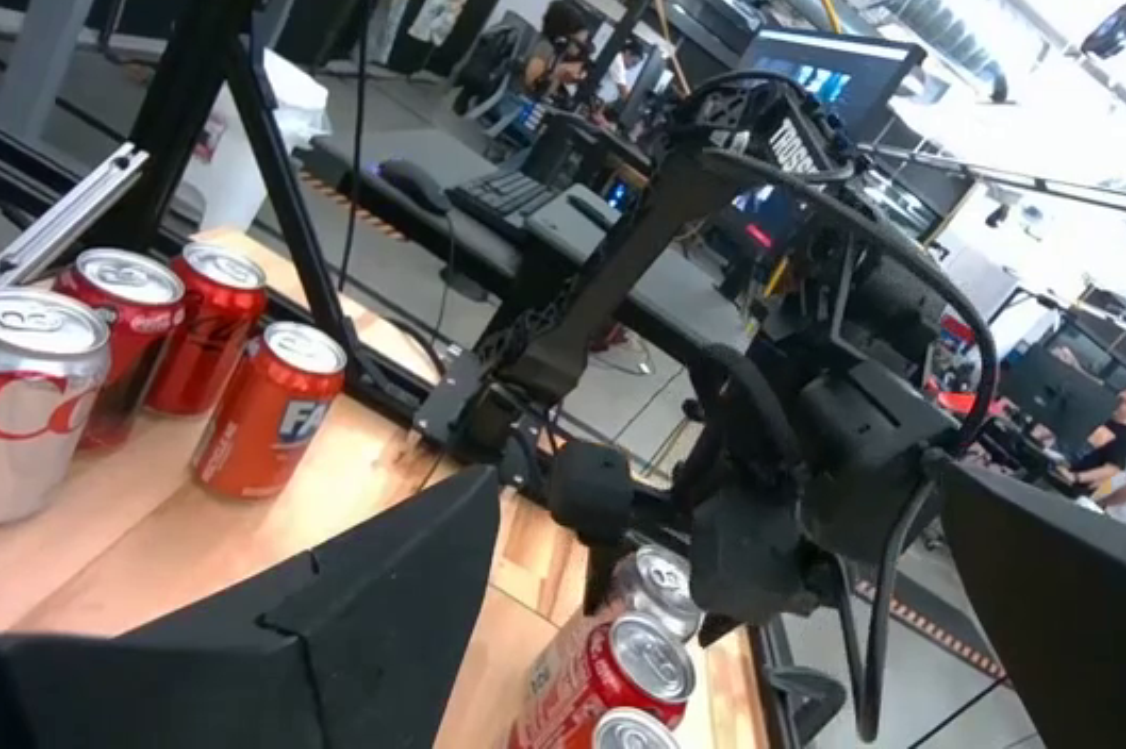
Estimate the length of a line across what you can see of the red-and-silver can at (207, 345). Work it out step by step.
Actual span ≈ 12.7 cm
Edges: (194, 414), (226, 249)
Apparent span = sqrt((226 - 194)^2 + (414 - 249)^2) = 168 px
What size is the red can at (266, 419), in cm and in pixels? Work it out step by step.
Actual span ≈ 12.9 cm
Edges: (226, 494), (315, 330)
Apparent span = sqrt((315 - 226)^2 + (494 - 330)^2) = 187 px
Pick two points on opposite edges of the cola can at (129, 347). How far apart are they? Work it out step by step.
Actual span ≈ 10.3 cm
Edges: (112, 250), (140, 407)
Apparent span = sqrt((140 - 112)^2 + (407 - 250)^2) = 159 px
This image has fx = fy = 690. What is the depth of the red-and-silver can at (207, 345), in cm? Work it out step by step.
Depth = focal length * actual span / apparent span = 690 * 12.7 / 168 = 52.2 cm
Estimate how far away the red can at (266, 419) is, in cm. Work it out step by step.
Depth = focal length * actual span / apparent span = 690 * 12.9 / 187 = 47.6 cm
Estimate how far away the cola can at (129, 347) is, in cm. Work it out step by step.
Depth = focal length * actual span / apparent span = 690 * 10.3 / 159 = 44.7 cm
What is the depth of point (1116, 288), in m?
4.778
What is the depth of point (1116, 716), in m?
0.071
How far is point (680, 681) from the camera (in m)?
0.355
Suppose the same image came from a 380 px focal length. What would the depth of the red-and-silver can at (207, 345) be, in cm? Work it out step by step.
Depth = focal length * actual span / apparent span = 380 * 12.7 / 168 = 28.7 cm
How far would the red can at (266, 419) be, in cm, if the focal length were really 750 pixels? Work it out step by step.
Depth = focal length * actual span / apparent span = 750 * 12.9 / 187 = 51.7 cm
